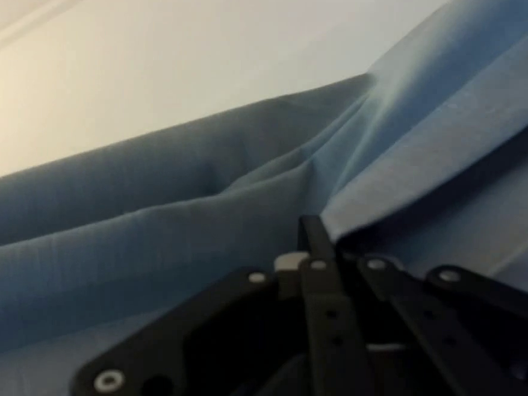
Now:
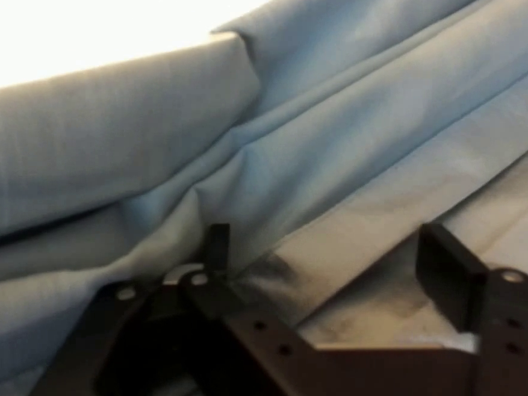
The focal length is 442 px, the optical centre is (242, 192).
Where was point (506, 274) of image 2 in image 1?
on the gripper
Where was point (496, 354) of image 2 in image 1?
on the gripper
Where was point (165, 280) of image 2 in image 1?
on the gripper
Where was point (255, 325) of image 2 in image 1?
on the gripper
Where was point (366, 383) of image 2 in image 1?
on the gripper
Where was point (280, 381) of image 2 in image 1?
on the gripper
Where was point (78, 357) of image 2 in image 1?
on the gripper
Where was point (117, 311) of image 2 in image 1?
on the gripper
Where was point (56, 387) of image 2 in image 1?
on the gripper
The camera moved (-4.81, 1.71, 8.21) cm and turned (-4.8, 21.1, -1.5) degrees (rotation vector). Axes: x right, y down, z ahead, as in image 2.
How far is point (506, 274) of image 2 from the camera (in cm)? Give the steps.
Match in image 1: it moves with the camera, so can't triangulate
Depth ≈ 12.0 cm
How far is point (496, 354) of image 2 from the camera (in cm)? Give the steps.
Match in image 1: it moves with the camera, so can't triangulate
Depth ≈ 8.3 cm
